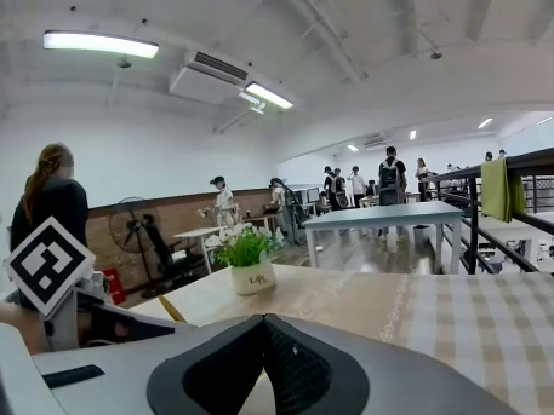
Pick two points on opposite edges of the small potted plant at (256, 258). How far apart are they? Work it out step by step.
Physical span ≈ 17.8 cm
Edge pixels: (236, 226), (272, 285)
Apparent span = √((272 − 236)² + (285 − 226)²) = 69 px
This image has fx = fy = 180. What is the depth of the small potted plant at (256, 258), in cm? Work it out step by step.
Distance from the camera = focal length × physical span / apparent span = 180 × 17.8 / 69 = 46.4 cm
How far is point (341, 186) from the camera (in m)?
4.006
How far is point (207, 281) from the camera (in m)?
0.573
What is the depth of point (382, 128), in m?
2.777
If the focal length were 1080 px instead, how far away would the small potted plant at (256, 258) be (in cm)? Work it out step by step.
Distance from the camera = focal length × physical span / apparent span = 1080 × 17.8 / 69 = 278.6 cm
